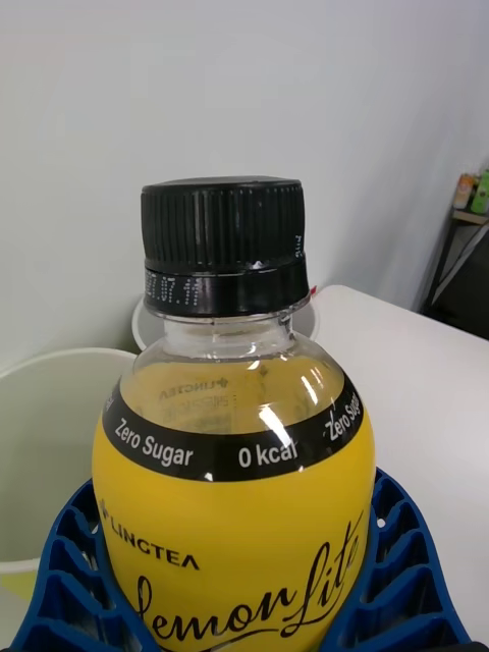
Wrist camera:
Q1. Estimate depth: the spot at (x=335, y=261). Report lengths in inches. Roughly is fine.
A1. 35

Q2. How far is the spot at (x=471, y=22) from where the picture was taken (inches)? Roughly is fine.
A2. 37

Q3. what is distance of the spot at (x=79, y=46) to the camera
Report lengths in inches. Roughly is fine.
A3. 12

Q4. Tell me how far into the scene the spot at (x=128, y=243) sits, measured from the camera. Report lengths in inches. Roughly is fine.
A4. 17

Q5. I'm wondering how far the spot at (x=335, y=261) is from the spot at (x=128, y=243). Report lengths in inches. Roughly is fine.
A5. 22

